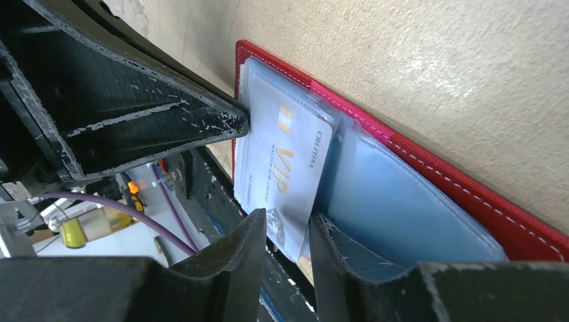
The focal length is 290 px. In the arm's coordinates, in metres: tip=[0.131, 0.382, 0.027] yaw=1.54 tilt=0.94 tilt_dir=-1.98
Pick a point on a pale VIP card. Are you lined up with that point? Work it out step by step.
Pale VIP card: at (285, 144)
Going straight down, the gripper lands at: (288, 215)
Gap right in the picture ~ -0.004 m
Gap up in the picture ~ 0.038 m
Picture right, in the arm's axes = (cos(yaw), sin(yaw)) = (cos(1.54), sin(1.54)) = (0.031, 1.000)
Picture up, in the arm's axes = (-sin(yaw), cos(yaw)) = (-1.000, 0.031)
Move = gap right * picture right + gap up * picture up = -0.004 * (0.031, 1.000) + 0.038 * (-1.000, 0.031) = (-0.038, -0.003) m
Goal = tip + move = (0.131, 0.382) + (-0.038, -0.003) = (0.093, 0.379) m
Length of the move = sqrt((-0.038)**2 + (-0.003)**2) = 0.038 m
Lined up (within 0.02 m)? 0.038 >= 0.02, so no
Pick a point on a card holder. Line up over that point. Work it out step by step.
Card holder: at (530, 241)
Going straight down, the gripper lands at: (288, 215)
Gap right in the picture ~ 0.088 m
Gap up in the picture ~ 0.040 m (measured in the arm's xy plane; from this camera angle, the point appears below the landing spot)
Picture right, in the arm's axes = (cos(yaw), sin(yaw)) = (cos(1.54), sin(1.54)) = (0.031, 1.000)
Picture up, in the arm's axes = (-sin(yaw), cos(yaw)) = (-1.000, 0.031)
Move = gap right * picture right + gap up * picture up = 0.088 * (0.031, 1.000) + 0.040 * (-1.000, 0.031) = (-0.037, 0.089) m
Goal = tip + move = (0.131, 0.382) + (-0.037, 0.089) = (0.094, 0.471) m
Length of the move = sqrt((-0.037)**2 + 0.089**2) = 0.096 m
Lined up before moving (within 0.02 m)? 0.096 >= 0.02, so no
